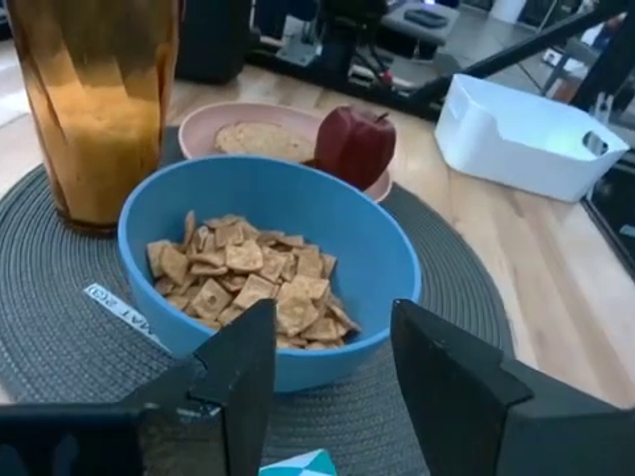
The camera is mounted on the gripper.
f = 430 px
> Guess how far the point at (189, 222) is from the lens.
About 24.9 centimetres.
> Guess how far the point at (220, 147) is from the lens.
About 36.9 centimetres.
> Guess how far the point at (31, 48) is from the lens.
About 19.8 centimetres.
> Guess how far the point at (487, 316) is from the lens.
About 32.4 centimetres.
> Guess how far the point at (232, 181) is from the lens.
About 26.6 centimetres.
